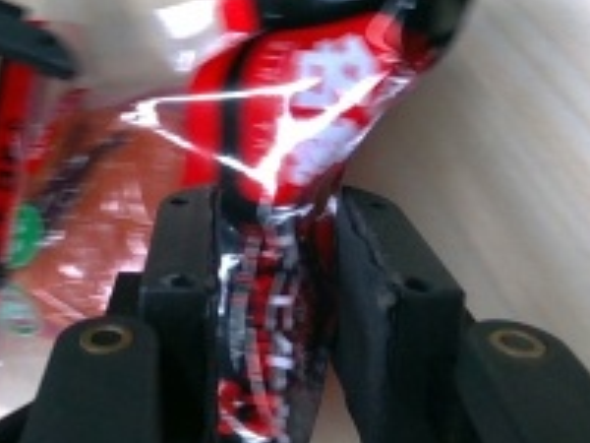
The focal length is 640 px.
Input: Estimate depth: the spot at (429, 276). Report lengths in meters. Roughly is fine. Tell me briefly.
Output: Close to 0.08 meters.
Input: Calculate the distance from the spot at (441, 214) to the spot at (143, 116). Report lengths in meters. Roughly is fine. Tell me briefly.
Output: I get 0.07 meters.
Input: Is the spot at (441, 214) less than 0.2 meters away from where the picture was taken? True or false?
Output: true
